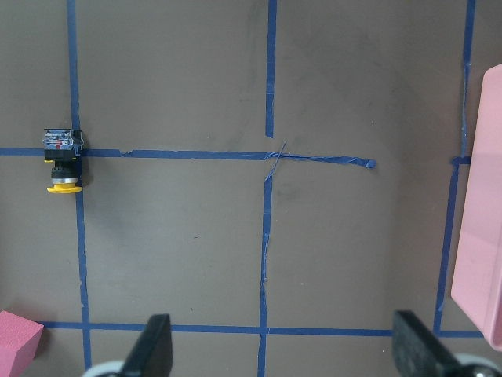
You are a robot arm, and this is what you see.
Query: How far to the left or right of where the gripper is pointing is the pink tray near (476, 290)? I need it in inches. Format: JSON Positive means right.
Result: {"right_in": 9.7}
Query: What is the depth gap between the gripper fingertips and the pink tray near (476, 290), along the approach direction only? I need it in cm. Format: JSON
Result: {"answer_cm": 25.5}
